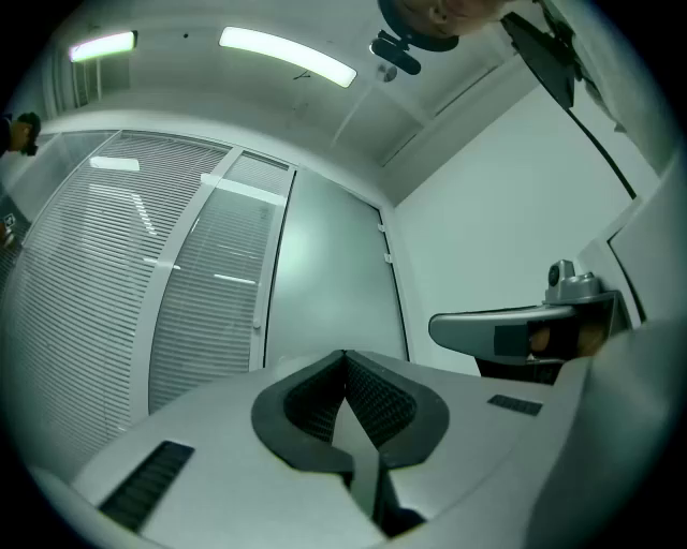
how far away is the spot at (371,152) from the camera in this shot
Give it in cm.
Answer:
About 208.1 cm.
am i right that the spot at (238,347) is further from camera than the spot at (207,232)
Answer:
Nope.
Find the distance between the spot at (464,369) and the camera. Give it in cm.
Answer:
About 76.1 cm.
